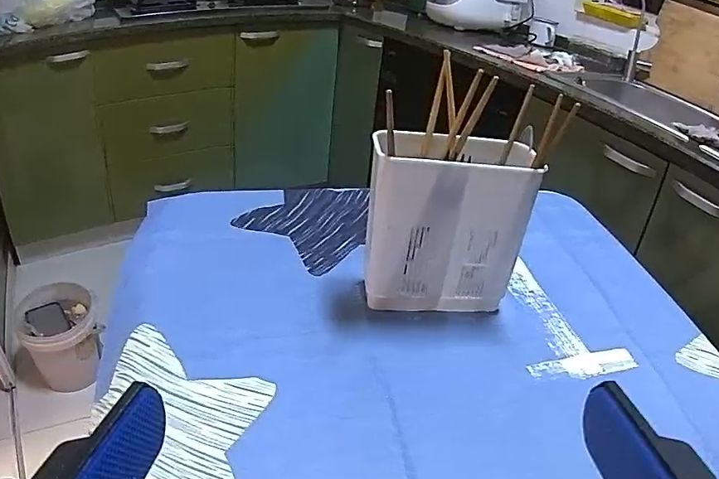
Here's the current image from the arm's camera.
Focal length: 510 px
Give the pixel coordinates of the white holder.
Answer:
(444, 234)
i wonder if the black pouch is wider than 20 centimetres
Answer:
Black pouch not found.
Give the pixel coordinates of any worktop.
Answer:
(419, 450)
